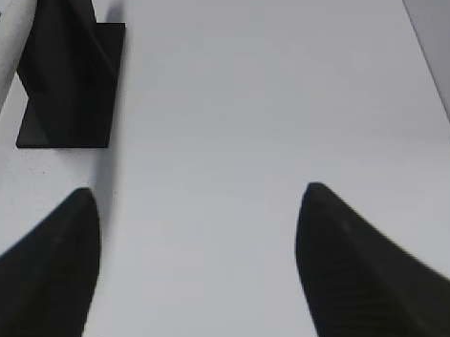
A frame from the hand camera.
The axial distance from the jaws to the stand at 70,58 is 27.6 centimeters.
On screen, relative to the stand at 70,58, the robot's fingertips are lower.
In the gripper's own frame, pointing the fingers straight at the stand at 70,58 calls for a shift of 10.2 centimeters left and 3.5 centimeters down.
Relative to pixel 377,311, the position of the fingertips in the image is higher.
